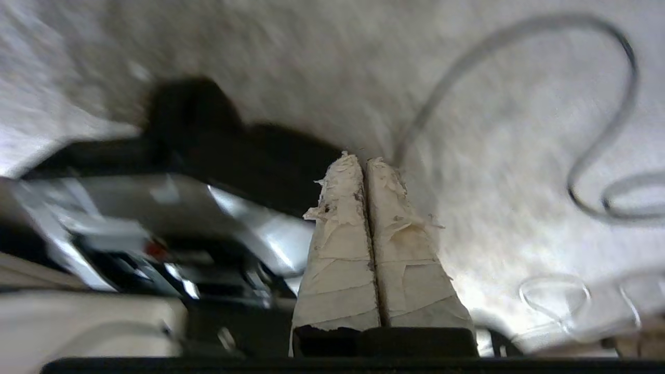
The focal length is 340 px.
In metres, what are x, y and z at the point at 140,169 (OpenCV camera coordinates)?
(-0.190, -0.020, 0.326)

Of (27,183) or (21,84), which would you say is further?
(21,84)

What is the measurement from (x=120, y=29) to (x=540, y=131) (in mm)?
643

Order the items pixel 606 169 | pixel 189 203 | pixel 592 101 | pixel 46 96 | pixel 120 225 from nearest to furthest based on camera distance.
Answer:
pixel 189 203 < pixel 120 225 < pixel 592 101 < pixel 606 169 < pixel 46 96

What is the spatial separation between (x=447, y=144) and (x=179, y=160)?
15.70 inches

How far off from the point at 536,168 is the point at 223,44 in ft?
1.725

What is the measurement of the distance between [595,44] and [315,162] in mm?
393

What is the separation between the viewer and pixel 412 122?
521mm

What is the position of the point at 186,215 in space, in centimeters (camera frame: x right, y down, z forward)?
(-15.9, 2.8, 36.1)

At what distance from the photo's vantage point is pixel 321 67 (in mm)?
483

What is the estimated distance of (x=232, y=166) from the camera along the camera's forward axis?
0.347 m

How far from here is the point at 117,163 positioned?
0.339m

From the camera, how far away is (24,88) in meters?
0.598

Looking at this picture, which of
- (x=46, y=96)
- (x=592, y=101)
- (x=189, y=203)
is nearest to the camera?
(x=189, y=203)

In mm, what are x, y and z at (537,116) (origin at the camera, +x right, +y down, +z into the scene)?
(295, -106, 481)

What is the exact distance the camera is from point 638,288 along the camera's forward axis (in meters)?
0.733

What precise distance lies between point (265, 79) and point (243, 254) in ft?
0.884

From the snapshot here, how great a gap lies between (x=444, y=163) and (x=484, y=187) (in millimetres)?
93

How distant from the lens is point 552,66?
0.430 metres

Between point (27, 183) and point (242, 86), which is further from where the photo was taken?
point (242, 86)

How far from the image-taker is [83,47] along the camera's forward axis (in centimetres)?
52.2

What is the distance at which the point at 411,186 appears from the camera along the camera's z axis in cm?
61.7

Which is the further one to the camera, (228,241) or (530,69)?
(530,69)
